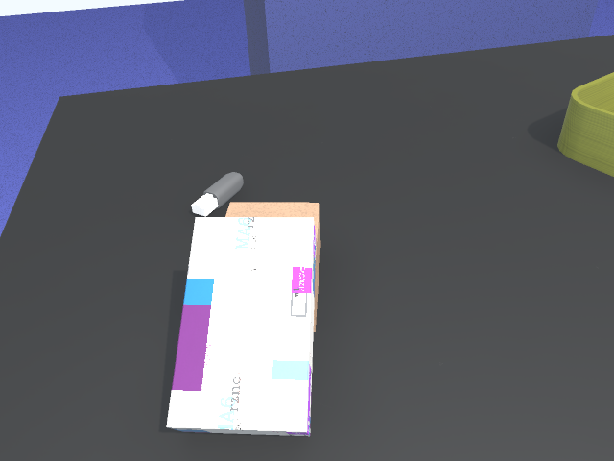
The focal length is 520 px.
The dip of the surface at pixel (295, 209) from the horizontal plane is 0°.
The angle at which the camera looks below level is 36°.
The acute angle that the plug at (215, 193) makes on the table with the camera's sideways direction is 62°.
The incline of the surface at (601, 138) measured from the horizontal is 90°.
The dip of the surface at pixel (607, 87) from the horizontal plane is 90°.
